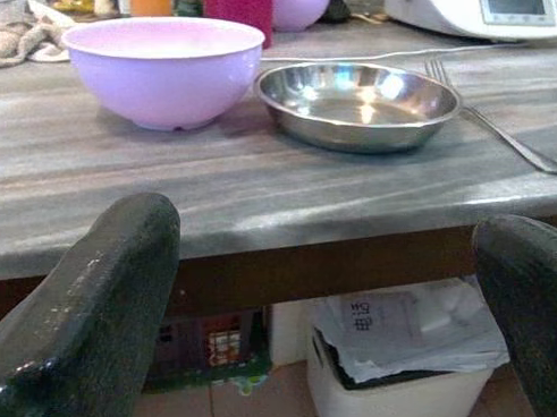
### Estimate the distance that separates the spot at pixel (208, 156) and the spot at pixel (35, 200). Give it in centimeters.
10.5 cm

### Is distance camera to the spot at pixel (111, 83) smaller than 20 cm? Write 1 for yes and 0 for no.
0

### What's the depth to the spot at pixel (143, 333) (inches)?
3.2 in

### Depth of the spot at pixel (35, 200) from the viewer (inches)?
10.1 in

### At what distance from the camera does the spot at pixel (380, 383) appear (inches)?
30.0 in

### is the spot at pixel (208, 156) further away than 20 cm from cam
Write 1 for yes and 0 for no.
1

